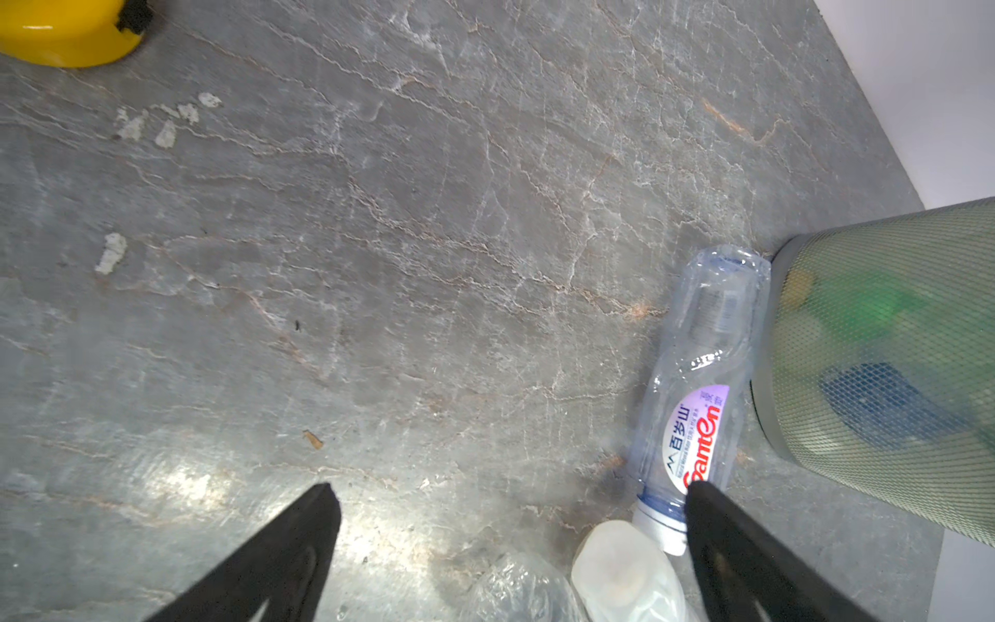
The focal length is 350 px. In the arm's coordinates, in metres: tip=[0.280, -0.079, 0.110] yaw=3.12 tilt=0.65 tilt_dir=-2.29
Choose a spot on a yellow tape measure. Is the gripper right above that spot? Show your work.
Yellow tape measure: at (88, 40)
Spot straight below the gripper: (415, 414)
Offset right in the image ≈ -0.116 m
Offset up in the image ≈ 0.137 m
Image right, in the arm's axes = (cos(yaw), sin(yaw)) = (cos(3.12), sin(3.12)) = (-1.000, 0.022)
Image up, in the arm's axes = (-sin(yaw), cos(yaw)) = (-0.022, -1.000)
Move = offset right * image right + offset up * image up = -0.116 * (-1.000, 0.022) + 0.137 * (-0.022, -1.000) = (0.113, -0.140) m
New position = tip + move = (0.280, -0.079) + (0.113, -0.140) = (0.393, -0.219) m
Length of the move = sqrt(0.113^2 + (-0.140)^2) = 0.180 m
Lined up (within 0.02 m)? 0.180 >= 0.02, so no
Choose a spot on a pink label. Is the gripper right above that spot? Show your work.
Pink label: at (696, 418)
Spot straight below the gripper: (415, 414)
Offset right in the image ≈ 0.151 m
Offset up in the image ≈ -0.008 m
Image right, in the arm's axes = (cos(yaw), sin(yaw)) = (cos(3.12), sin(3.12)) = (-1.000, 0.022)
Image up, in the arm's axes = (-sin(yaw), cos(yaw)) = (-0.022, -1.000)
Move = offset right * image right + offset up * image up = 0.151 * (-1.000, 0.022) + (-0.008) * (-0.022, -1.000) = (-0.151, 0.011) m
New position = tip + move = (0.280, -0.079) + (-0.151, 0.011) = (0.129, -0.068) m
Length of the move = sqrt((-0.151)^2 + 0.011^2) = 0.151 m
Lined up (within 0.02 m)? 0.151 >= 0.02, so no
